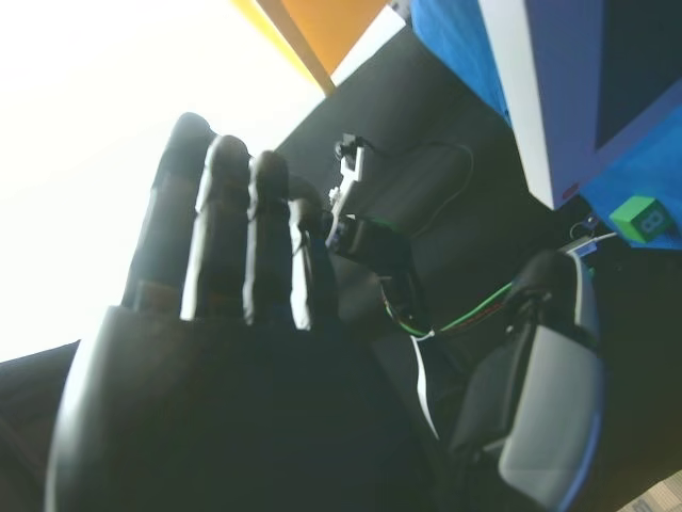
**Question:** What distance is the point at (655, 206) from the camera at, in cm?
**Answer:** 34 centimeters

